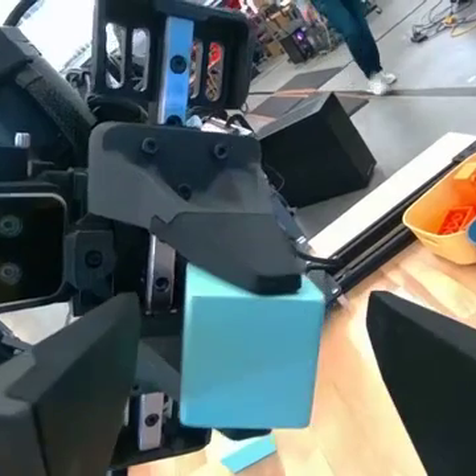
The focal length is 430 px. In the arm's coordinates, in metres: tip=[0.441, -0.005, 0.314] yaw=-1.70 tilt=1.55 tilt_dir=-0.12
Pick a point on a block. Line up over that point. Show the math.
Block: pixel (247, 347)
Spot straight below the gripper: (261, 307)
Gap right in the picture ≈ -0.009 m
Gap up in the picture ≈ -0.003 m
Picture right, in the arm's axes = (cos(yaw), sin(yaw)) = (cos(-1.70), sin(-1.70)) = (-0.129, -0.992)
Picture up, in the arm's axes = (-sin(yaw), cos(yaw)) = (0.992, -0.129)
Move = gap right · picture right + gap up · picture up = -0.009 · (-0.129, -0.992) + (-0.003) · (0.992, -0.129) = (-0.002, 0.009) m
Target = tip + move = (0.441, -0.005) + (-0.002, 0.009) = (0.439, 0.004) m
Distance to move = √((-0.002)² + 0.009²) = 0.009 m
Already lined up (within 0.02 m)? 0.009 < 0.02, so yes
